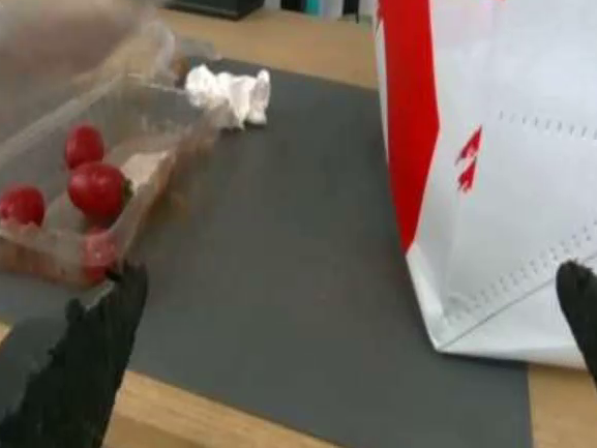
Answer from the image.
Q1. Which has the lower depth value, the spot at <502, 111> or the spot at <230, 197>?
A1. the spot at <502, 111>

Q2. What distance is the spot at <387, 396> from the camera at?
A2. 0.236 m

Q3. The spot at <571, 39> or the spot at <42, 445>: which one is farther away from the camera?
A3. the spot at <571, 39>

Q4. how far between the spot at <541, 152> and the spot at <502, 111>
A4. 0.022 m

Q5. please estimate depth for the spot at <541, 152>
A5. 0.217 m

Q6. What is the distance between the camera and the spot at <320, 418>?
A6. 0.225 m

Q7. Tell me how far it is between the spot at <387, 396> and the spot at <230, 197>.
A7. 0.168 m

